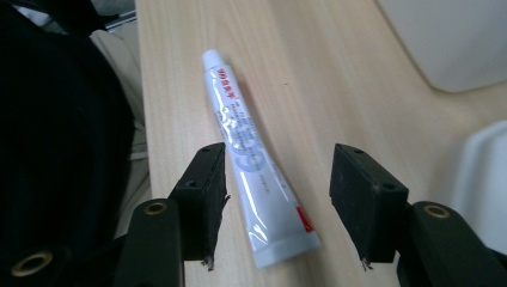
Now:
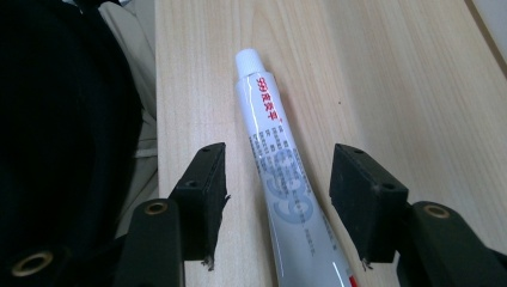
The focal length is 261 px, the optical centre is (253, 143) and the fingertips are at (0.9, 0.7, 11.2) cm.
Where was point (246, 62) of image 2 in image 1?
[210, 59]
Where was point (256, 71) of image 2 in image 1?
[218, 64]
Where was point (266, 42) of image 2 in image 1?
[227, 45]
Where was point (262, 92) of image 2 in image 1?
[222, 79]
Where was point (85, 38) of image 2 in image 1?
[81, 61]
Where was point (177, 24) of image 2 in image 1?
[157, 38]
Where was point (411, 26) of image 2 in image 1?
[337, 22]
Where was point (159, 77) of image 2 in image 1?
[145, 81]
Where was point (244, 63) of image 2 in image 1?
[209, 60]
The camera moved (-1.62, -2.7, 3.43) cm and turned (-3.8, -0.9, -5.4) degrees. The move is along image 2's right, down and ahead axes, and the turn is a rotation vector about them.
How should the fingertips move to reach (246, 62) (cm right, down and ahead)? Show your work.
Same point in image 1: (210, 59)
Lens distortion: small
Corrected for the turn = (210, 59) rotated by (3.8, 0.9, 5.4) degrees = (222, 36)
Disparity in y = 36 - 62 = -26 px
Pixels from centre = 36 - 143 = -107 px
Depth = (focal length · move down - pixels from centre · move ahead) / disparity = (261 · (-2.7) - (-107) · 3.43) / (-26) = (-704.7 - (-367.01)) / (-26) = -337.69 / (-26) = 13.0 cm
Right of the camera = (x - centre x) · depth / focal length = (246 - 253) · 13.0 / 261 = -0.3 cm
Down from the camera = (y - centre y) · depth / focal length = (62 - 143) · 13.0 / 261 = -4.0 cm
Offset = (right, down, depth) - fingertips = (-0.3, -4.0, 13.0) - (0.9, 0.7, 11.2) = (-1.2, -4.7, 1.8) cm
Is that point where the fingertips would close? no
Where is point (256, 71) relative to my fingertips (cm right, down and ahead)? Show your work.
Same point in image 1: (218, 64)
Lens distortion: small
Corrected for the turn = (218, 64) rotated by (3.8, 0.9, 5.4) degrees = (230, 42)
Disparity in y = 42 - 71 = -29 px
Pixels from centre = 42 - 143 = -101 px
Depth = (focal length · move down - pixels from centre · move ahead) / disparity = (261 · (-2.7) - (-101) · 3.43) / (-29) = (-704.7 - (-346.43)) / (-29) = -358.27 / (-29) = 12.4 cm
Right of the camera = (x - centre x) · depth / focal length = (256 - 253) · 12.4 / 261 = 0.1 cm
Down from the camera = (y - centre y) · depth / focal length = (71 - 143) · 12.4 / 261 = -3.4 cm
Offset = (right, down, depth) - fingertips = (0.1, -3.4, 12.4) - (0.9, 0.7, 11.2) = (-0.8, -4.1, 1.2) cm
Is that point where the fingertips would close? no
